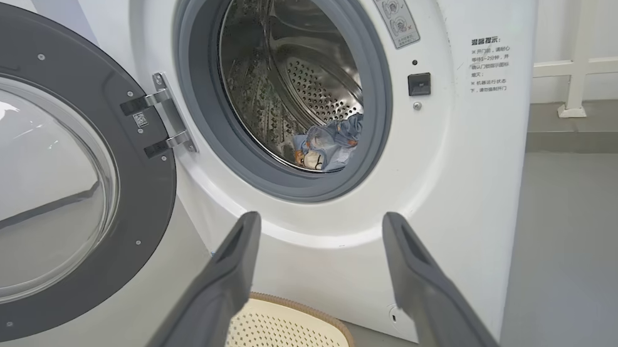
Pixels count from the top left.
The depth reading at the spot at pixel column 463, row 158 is 0.293 m.
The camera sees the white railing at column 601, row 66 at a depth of 0.781 m.
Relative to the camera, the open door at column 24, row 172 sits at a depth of 0.352 m.
